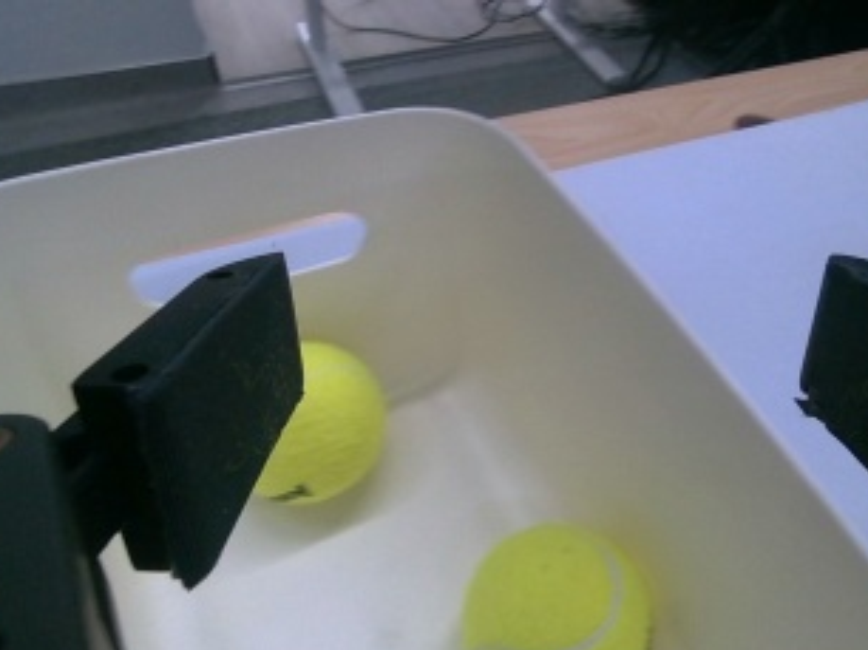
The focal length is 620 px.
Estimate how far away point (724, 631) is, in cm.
18.8
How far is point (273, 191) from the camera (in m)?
0.210
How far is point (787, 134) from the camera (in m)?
0.507
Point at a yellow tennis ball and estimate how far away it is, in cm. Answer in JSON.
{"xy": [557, 608], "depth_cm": 19.7}
